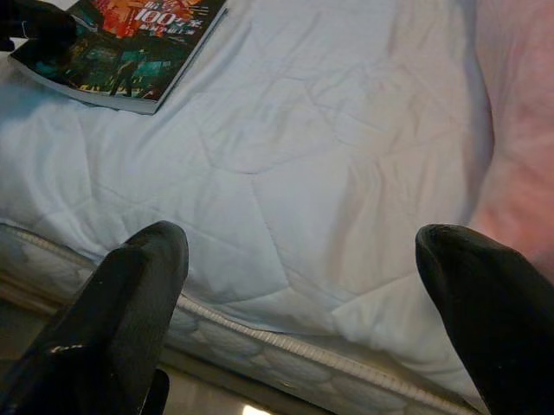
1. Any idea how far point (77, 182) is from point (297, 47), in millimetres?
268 millimetres
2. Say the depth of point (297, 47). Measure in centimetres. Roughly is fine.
40 centimetres
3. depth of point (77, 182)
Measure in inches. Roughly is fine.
13 inches
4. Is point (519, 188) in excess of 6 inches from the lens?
yep
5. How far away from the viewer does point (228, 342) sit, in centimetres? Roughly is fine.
38 centimetres
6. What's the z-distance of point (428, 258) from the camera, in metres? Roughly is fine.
0.10 metres
